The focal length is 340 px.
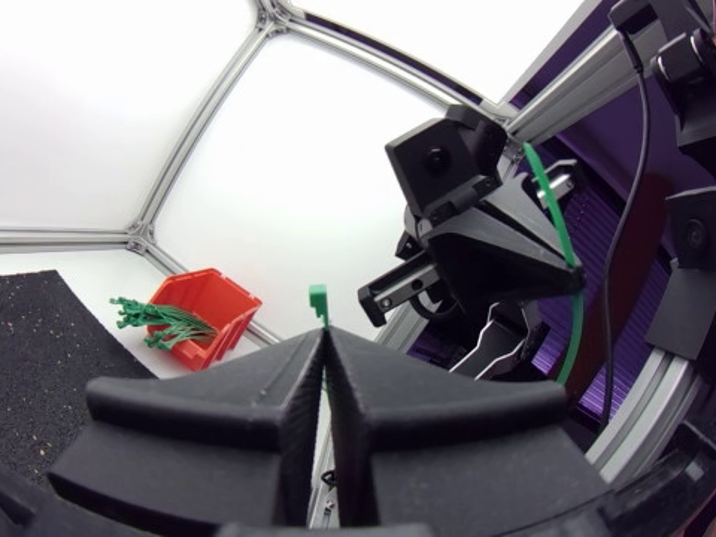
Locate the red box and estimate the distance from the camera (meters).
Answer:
(212,312), 0.698 meters

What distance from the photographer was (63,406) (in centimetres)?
26.1

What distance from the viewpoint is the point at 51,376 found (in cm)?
27.8

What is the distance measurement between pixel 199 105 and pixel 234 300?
536 millimetres

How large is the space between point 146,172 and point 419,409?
0.926m

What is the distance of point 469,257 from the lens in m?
0.170

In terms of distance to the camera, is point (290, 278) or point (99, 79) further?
point (290, 278)

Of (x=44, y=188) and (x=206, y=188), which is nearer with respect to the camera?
(x=44, y=188)

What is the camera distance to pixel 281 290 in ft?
2.698

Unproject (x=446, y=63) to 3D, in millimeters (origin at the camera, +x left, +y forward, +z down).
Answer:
(-211, 641, -453)

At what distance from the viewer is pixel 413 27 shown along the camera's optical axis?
0.572m

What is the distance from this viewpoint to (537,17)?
1.184 ft

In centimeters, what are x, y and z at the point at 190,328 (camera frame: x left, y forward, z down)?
(29.2, 53.7, 11.1)

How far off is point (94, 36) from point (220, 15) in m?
0.348

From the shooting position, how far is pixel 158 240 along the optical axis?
32.52 inches

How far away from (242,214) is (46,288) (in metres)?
0.511

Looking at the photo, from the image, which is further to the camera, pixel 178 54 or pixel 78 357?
pixel 178 54

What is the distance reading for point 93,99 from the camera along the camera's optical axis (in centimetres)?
43.9
